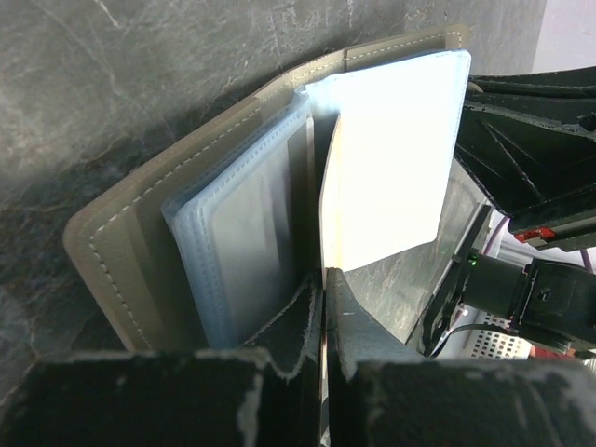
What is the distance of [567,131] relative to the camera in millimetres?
151

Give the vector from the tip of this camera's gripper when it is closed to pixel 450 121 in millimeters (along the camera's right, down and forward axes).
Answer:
(51, -60, 8)

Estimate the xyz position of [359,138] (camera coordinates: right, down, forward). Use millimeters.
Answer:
(24, -32, 150)

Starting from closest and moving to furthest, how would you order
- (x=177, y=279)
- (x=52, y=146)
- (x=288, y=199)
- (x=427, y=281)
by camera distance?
(x=52, y=146), (x=177, y=279), (x=288, y=199), (x=427, y=281)

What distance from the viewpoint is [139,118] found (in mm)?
89

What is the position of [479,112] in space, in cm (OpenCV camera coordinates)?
(8.1, -5.0, 17.4)

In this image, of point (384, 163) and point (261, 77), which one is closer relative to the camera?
point (261, 77)

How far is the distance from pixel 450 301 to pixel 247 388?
0.433 meters

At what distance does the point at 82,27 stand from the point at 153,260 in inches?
1.95

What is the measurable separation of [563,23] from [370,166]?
50.5cm

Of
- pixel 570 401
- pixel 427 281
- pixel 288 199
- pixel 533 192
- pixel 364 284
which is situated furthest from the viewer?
pixel 427 281

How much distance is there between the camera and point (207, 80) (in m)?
0.100

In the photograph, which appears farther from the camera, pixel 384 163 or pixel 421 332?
pixel 421 332

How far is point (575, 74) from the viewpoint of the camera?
0.530ft

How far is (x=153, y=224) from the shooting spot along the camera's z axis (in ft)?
0.314

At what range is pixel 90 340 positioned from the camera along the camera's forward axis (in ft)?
0.311

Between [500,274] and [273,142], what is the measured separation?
385 mm

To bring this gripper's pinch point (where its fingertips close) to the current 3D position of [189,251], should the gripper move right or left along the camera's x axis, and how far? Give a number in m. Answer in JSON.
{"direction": "left", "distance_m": 0.035}

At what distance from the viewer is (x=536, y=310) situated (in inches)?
14.92

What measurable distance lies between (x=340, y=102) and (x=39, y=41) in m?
0.092

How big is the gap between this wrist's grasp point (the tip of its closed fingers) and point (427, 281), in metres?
0.235

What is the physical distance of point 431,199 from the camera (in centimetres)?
17.9

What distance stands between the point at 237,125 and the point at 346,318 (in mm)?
58

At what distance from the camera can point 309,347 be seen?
0.254 feet

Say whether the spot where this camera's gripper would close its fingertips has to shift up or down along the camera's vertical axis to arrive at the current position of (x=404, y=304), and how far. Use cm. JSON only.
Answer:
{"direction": "down", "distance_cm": 4.5}

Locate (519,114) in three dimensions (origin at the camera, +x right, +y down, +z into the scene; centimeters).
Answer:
(9.3, -4.6, 16.3)
